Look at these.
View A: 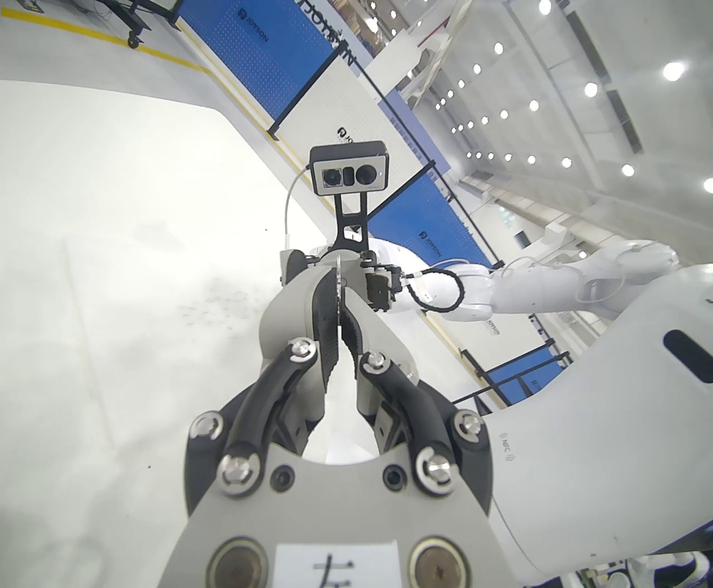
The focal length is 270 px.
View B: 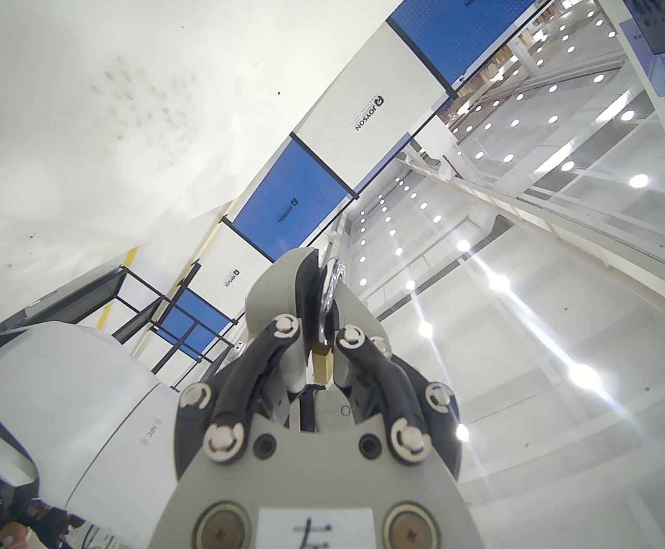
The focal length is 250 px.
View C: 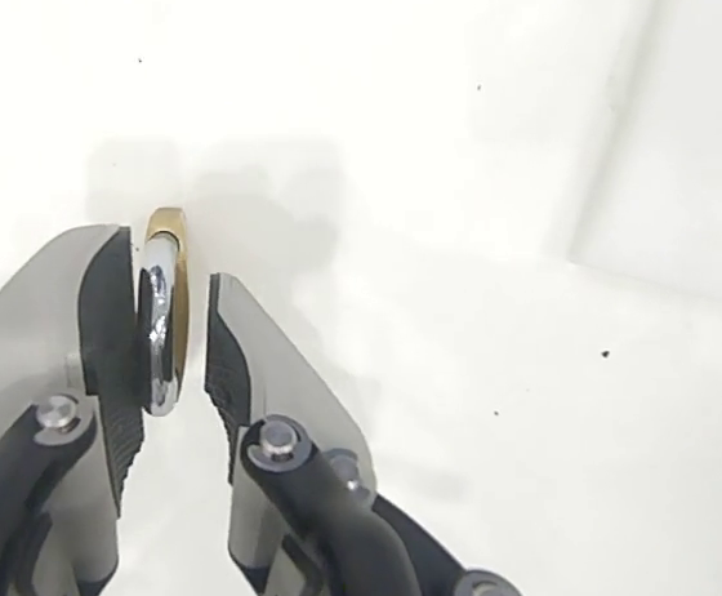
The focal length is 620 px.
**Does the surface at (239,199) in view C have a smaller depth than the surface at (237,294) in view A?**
Yes.

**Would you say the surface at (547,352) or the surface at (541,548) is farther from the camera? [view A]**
The surface at (547,352).

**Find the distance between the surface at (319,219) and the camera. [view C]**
0.18 m.

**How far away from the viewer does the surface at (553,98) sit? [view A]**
4.41 m.

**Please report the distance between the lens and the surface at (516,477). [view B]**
5.42 m.

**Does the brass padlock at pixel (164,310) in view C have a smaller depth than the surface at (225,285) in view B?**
Yes.

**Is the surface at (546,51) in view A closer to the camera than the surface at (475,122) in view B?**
Yes.

